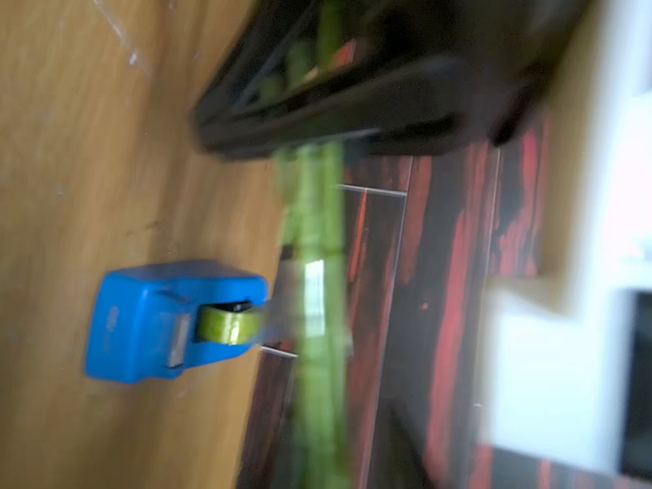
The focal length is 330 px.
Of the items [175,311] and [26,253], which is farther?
[175,311]

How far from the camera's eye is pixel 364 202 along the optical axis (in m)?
0.47

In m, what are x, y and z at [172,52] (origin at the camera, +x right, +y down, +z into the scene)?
(-0.092, -0.108, 0.197)

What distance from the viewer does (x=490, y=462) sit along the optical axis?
0.39 metres

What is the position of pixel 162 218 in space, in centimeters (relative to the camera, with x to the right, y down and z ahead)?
(-10.3, -1.6, 21.1)

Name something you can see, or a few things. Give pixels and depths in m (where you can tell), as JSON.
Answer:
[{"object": "dispenser", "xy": [140, 327], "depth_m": 0.174}, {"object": "stems", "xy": [320, 244]}]

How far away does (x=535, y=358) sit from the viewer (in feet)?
0.23

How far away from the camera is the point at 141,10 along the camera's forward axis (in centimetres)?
17.0

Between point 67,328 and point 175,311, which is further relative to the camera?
point 175,311

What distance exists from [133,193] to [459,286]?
1.228ft

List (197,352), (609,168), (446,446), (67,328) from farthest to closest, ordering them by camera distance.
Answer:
(446,446)
(197,352)
(67,328)
(609,168)

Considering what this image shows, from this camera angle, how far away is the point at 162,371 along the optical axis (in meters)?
0.18

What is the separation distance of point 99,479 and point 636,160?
267 mm

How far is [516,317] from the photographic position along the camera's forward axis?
0.238ft

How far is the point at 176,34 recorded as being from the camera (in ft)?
0.64

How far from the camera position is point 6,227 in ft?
0.42

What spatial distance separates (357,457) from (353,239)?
0.827 ft

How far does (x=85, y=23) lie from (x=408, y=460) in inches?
7.63
